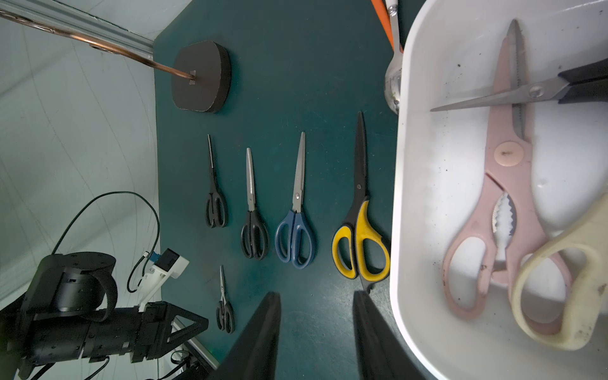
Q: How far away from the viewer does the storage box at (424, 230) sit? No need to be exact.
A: 18 cm
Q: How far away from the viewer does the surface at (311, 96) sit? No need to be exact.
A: 28 cm
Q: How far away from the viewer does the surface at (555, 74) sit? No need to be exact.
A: 15 cm
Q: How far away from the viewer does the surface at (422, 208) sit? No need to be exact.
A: 17 cm
